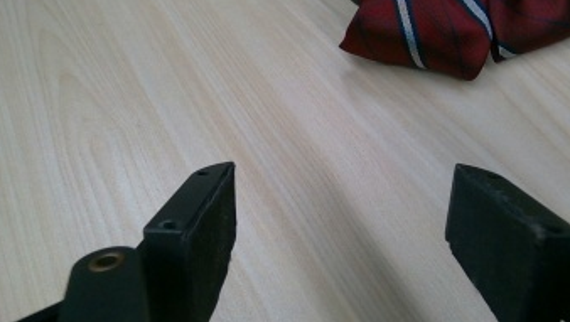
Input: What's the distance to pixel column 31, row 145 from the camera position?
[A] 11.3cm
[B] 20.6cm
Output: [B] 20.6cm
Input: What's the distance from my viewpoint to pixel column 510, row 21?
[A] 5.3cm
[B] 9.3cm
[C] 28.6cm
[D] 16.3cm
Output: [D] 16.3cm
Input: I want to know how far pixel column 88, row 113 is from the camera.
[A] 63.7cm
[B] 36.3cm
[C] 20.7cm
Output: [C] 20.7cm
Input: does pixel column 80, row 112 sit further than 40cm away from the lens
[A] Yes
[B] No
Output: [B] No
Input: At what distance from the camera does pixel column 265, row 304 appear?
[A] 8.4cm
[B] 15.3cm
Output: [B] 15.3cm
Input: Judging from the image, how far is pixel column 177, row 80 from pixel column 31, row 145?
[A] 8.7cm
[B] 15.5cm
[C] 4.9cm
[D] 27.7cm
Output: [A] 8.7cm
